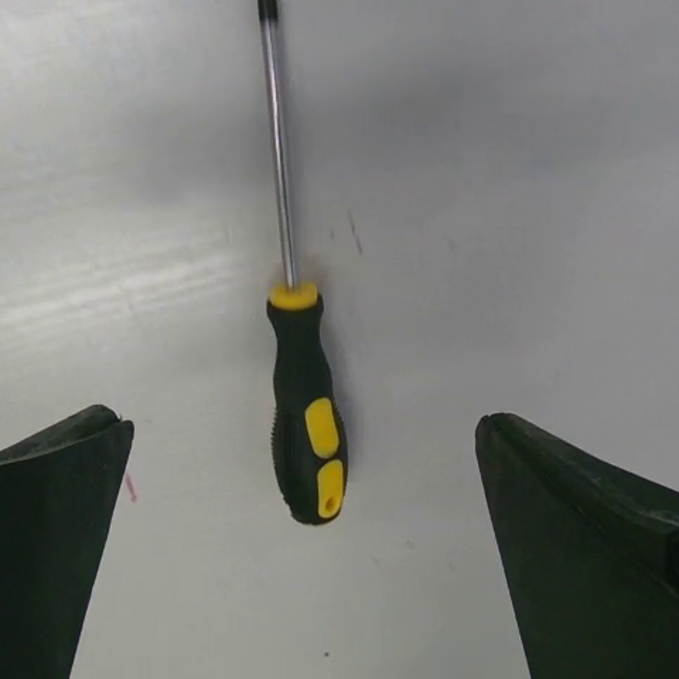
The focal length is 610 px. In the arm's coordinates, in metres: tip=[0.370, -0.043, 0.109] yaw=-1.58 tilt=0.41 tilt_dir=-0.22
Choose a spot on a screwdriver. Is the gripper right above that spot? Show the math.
Screwdriver: at (309, 427)
Where the gripper would land: (282, 282)
Error right in the picture ≈ 0.009 m
Error up in the picture ≈ -0.053 m
Picture right, in the arm's axes = (cos(yaw), sin(yaw)) = (cos(-1.58), sin(-1.58)) = (-0.009, -1.000)
Picture up, in the arm's axes = (-sin(yaw), cos(yaw)) = (1.000, -0.009)
Move = error right × picture right + error up × picture up = 0.009 × (-0.009, -1.000) + (-0.053) × (1.000, -0.009) = (-0.053, -0.009) m
New position = tip + move = (0.370, -0.043) + (-0.053, -0.009) = (0.317, -0.052) m
Length of the move = √((-0.053)² + (-0.009)²) = 0.054 m
Lined up (within 0.02 m)? 0.054 ≥ 0.02, so no
